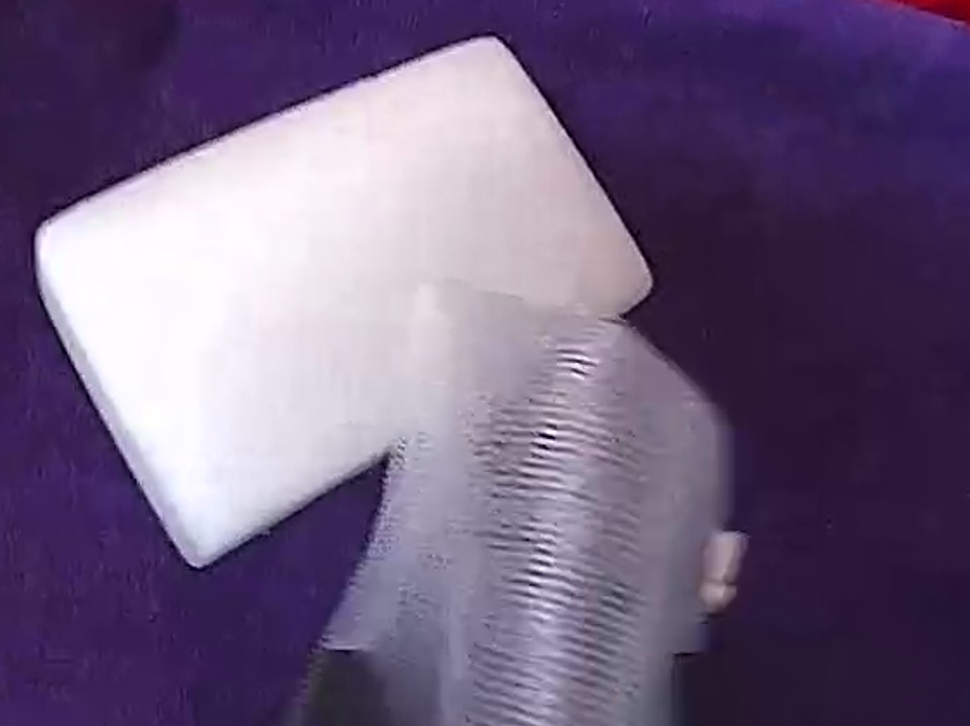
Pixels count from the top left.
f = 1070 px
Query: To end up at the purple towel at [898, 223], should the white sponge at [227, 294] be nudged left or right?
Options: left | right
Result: right
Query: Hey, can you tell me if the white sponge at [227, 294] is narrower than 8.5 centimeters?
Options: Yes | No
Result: Yes
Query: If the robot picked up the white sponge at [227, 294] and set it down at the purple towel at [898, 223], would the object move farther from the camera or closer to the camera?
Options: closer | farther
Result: farther
